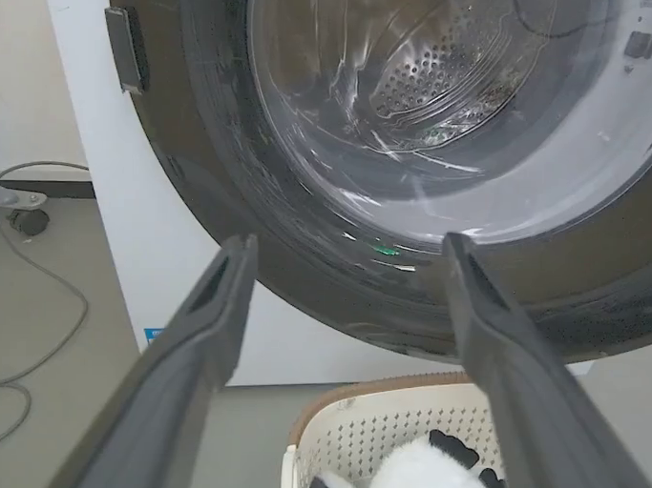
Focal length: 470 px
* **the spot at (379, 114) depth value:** 45.7 cm
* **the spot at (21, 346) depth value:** 73.3 cm
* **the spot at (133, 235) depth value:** 48.6 cm
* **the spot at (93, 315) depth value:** 78.3 cm
